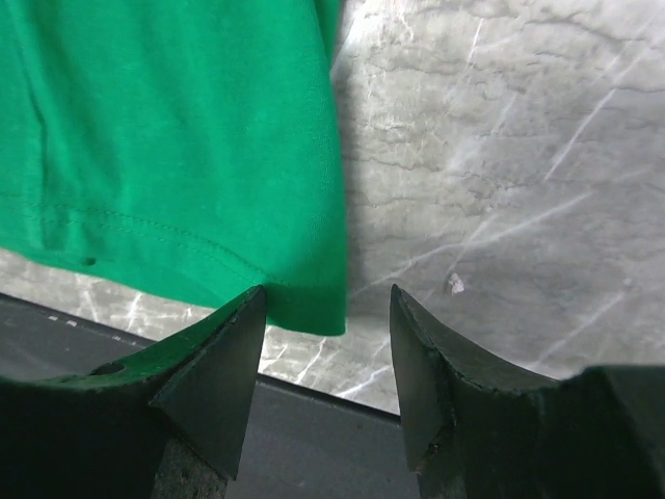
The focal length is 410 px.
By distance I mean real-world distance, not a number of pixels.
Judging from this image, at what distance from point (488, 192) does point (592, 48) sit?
0.162 feet

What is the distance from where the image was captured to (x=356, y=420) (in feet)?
0.64

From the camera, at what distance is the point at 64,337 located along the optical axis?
0.22 metres

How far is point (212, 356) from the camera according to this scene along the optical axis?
0.09 meters

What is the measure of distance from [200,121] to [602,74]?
0.13 meters

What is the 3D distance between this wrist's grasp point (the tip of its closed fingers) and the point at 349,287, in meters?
0.02

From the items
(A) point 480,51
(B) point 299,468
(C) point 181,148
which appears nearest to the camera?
(A) point 480,51

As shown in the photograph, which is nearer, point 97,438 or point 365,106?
point 97,438

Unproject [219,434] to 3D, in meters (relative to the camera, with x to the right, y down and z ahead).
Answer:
(-0.028, 0.044, 0.095)

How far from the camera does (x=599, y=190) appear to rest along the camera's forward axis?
13.0 cm

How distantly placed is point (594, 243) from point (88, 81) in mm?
183

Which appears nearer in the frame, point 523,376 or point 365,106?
point 523,376

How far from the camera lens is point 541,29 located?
116mm

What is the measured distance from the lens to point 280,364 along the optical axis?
0.19 meters

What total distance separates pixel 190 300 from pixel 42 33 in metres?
0.11

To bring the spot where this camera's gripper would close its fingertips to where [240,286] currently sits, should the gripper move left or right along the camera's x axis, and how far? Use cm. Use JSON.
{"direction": "left", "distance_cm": 3.6}

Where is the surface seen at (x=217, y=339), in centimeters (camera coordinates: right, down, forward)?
(-2.9, 2.2, 9.5)

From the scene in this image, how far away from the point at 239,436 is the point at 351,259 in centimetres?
7.4

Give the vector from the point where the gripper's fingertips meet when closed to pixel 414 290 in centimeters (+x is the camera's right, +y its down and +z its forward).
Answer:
(3.4, -0.2, 1.0)

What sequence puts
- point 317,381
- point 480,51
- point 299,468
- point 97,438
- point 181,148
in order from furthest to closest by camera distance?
point 299,468 → point 317,381 → point 181,148 → point 480,51 → point 97,438

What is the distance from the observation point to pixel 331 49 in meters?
0.13

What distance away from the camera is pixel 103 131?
150 millimetres

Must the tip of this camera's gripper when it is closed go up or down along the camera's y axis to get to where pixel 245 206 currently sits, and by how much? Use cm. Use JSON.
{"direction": "up", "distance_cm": 3.4}

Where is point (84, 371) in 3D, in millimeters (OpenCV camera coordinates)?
(-142, 69, 223)

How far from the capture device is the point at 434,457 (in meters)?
0.08

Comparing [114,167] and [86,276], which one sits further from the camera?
[86,276]
